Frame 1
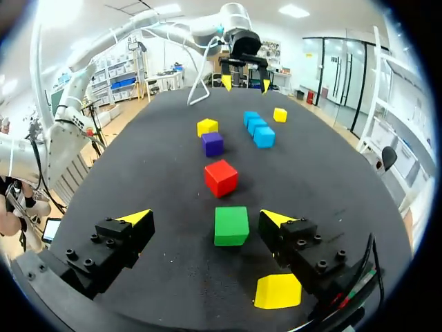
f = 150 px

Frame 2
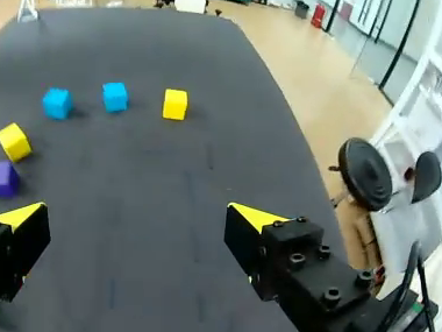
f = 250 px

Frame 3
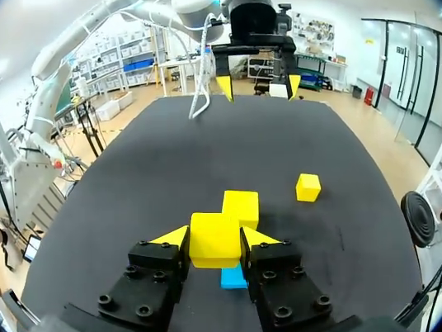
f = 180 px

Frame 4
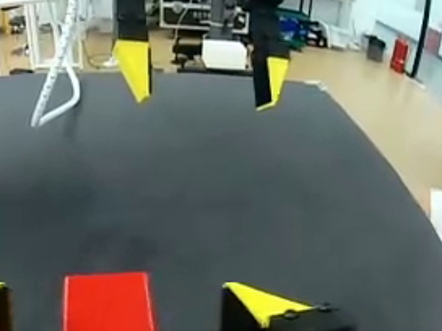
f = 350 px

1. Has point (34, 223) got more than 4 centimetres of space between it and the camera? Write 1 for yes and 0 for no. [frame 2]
1
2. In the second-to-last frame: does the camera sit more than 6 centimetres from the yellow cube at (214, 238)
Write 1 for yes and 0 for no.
1
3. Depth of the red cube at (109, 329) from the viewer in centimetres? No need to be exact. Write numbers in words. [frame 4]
Nine centimetres.
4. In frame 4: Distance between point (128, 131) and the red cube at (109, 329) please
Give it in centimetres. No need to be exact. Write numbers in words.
Thirty-four centimetres.
